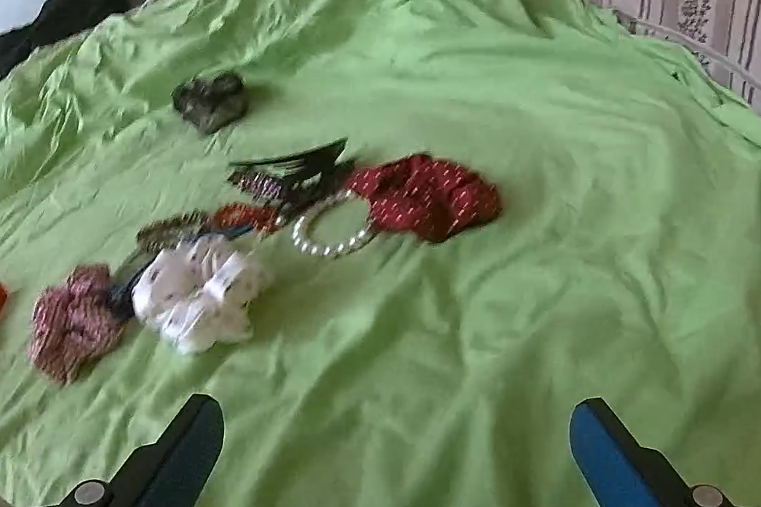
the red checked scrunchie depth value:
270 mm
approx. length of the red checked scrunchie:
103 mm
